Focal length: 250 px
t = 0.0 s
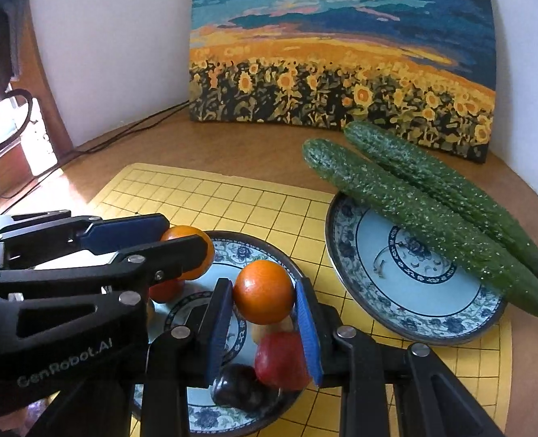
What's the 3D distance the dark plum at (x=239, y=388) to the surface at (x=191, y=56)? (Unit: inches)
about 17.2in
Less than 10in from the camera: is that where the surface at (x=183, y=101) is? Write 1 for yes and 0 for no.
0
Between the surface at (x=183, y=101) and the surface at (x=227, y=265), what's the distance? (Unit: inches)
about 15.7in
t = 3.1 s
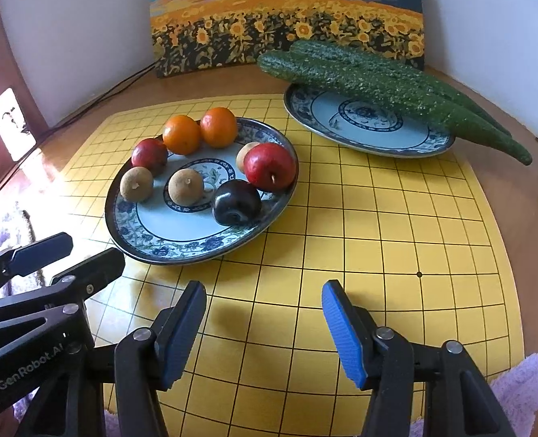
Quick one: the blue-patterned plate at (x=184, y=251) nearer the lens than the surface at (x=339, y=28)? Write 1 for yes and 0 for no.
1
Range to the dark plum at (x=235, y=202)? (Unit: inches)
about 5.4in
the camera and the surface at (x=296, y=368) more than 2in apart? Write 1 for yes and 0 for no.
1
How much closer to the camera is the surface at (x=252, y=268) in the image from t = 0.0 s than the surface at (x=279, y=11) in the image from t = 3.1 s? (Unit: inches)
7.2in
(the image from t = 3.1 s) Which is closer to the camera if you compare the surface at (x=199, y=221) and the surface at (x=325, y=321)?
the surface at (x=325, y=321)
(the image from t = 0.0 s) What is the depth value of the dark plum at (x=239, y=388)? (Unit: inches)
about 4.0in
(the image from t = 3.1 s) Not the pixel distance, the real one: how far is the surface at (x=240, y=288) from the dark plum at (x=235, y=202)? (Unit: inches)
about 1.9in
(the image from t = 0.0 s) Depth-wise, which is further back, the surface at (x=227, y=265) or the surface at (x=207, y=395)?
the surface at (x=227, y=265)
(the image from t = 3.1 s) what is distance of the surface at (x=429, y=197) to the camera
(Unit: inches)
about 6.2in
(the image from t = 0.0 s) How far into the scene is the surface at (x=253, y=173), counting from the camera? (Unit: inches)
about 10.7in
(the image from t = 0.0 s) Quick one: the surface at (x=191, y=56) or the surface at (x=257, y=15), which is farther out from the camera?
the surface at (x=191, y=56)
